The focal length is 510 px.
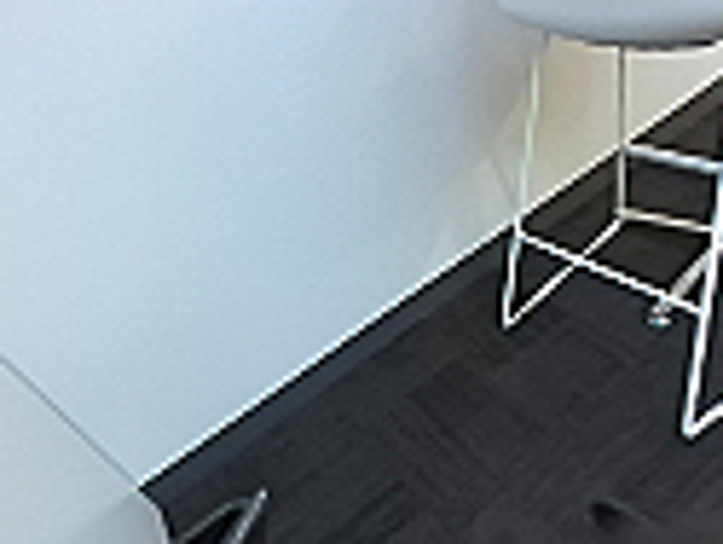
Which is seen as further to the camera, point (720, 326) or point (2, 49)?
point (720, 326)

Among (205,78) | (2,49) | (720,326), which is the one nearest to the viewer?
(2,49)

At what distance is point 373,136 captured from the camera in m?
1.251

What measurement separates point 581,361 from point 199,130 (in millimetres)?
1054

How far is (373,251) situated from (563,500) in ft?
2.401

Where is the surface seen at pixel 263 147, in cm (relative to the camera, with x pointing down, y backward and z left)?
(-27.9, -112.7, 22.1)

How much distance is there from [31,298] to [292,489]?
0.730 metres

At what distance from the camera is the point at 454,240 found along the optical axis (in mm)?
1509

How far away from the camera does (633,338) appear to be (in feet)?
4.209

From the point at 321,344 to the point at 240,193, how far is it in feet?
1.612

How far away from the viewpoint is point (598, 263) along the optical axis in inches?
59.05

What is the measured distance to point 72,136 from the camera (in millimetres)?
941

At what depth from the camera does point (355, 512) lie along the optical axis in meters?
1.140

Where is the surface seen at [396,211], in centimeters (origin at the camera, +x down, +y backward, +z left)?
(-16.3, -136.7, -9.3)

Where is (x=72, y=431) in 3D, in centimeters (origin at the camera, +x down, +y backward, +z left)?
(36.1, -111.6, 65.6)

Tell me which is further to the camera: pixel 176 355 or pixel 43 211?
pixel 176 355

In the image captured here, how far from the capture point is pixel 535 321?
1.418 meters

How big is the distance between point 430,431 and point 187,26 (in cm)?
104.2

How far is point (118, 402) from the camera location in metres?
1.177

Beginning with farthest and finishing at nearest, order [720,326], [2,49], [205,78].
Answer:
[720,326], [205,78], [2,49]

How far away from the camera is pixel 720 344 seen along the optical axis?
3.929 ft

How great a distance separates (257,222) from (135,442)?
2.072 feet
